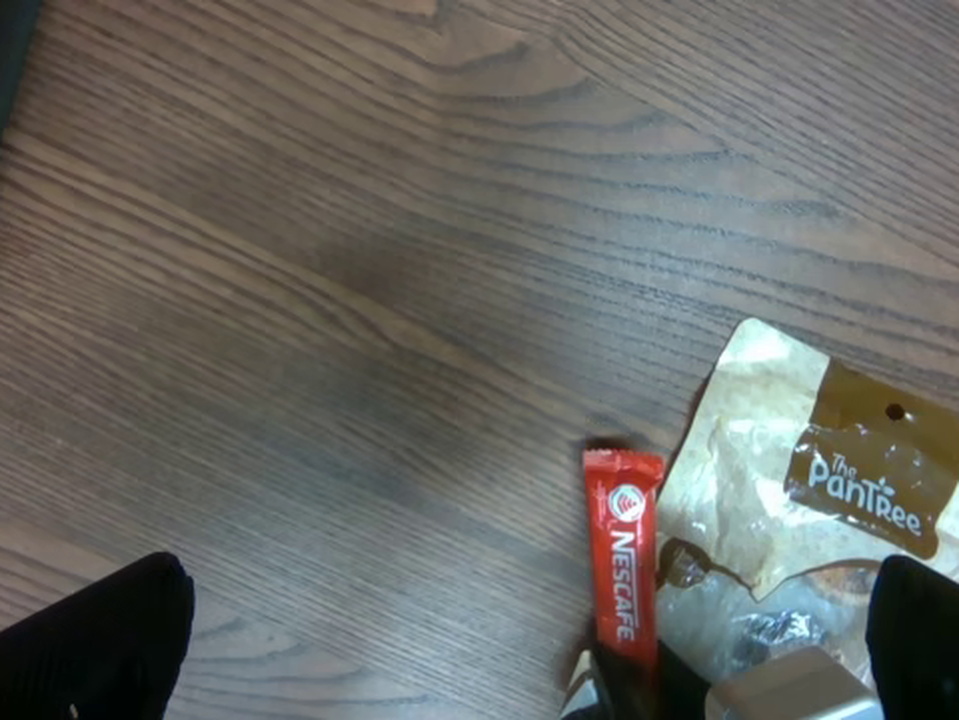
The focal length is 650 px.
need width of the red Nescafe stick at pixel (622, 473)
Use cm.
Around 2.7 cm.
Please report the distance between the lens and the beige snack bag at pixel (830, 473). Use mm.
Around 276 mm.
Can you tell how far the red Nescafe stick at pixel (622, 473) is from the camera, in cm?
Around 27.9 cm.
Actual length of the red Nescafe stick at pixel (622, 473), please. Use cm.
Around 8.9 cm.
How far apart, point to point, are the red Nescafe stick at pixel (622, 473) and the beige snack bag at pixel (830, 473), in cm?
Around 8.8 cm.
